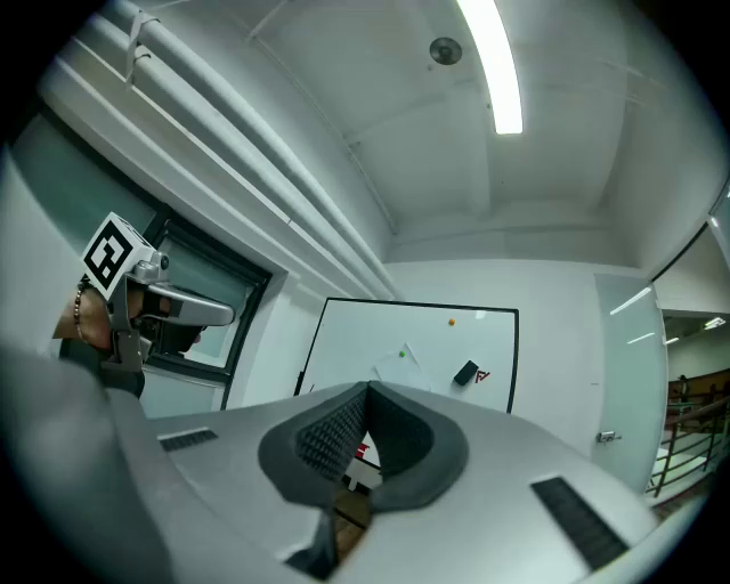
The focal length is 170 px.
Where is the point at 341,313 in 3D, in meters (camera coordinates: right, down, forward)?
(-0.177, 0.140, 1.163)

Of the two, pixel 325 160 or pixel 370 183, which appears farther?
pixel 370 183

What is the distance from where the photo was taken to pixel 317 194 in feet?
2.522

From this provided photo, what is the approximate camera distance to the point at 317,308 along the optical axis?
1473mm

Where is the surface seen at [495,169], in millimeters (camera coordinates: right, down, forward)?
(1479, -1427, 1465)

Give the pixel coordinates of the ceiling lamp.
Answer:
(492, 63)

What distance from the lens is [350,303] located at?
1161 millimetres

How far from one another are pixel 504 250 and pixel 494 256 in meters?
0.150

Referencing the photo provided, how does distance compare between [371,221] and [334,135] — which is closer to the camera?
[334,135]

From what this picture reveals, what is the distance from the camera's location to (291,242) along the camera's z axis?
123.3 cm

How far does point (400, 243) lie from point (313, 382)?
201.6 centimetres

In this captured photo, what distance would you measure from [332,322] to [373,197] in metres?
1.722

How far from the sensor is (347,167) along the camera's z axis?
1.645m

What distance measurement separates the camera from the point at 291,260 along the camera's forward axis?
49.17 inches

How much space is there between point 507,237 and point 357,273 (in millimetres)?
1783

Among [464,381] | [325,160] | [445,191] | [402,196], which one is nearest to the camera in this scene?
[464,381]

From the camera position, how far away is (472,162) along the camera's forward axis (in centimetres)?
135.7

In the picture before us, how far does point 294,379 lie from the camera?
1230 mm
